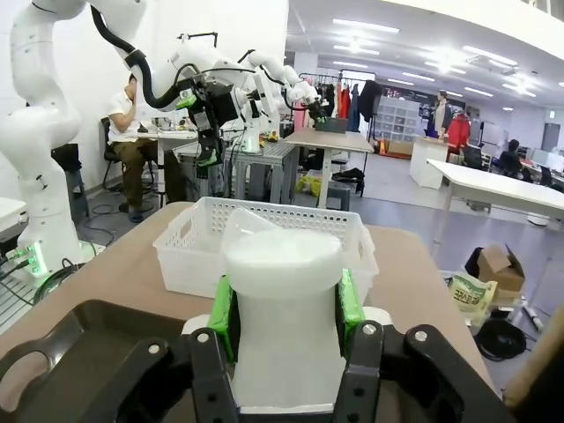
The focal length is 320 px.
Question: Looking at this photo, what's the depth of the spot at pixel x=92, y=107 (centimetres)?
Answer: ~293.6cm

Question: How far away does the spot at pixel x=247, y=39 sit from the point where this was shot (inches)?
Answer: ~142.4in

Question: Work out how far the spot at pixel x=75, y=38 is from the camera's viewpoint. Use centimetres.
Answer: ~232.1cm

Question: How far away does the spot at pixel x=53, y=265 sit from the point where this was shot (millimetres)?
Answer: ~600mm

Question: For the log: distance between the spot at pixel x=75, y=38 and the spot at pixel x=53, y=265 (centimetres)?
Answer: ~299.6cm

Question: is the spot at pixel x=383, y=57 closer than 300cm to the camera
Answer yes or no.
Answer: no

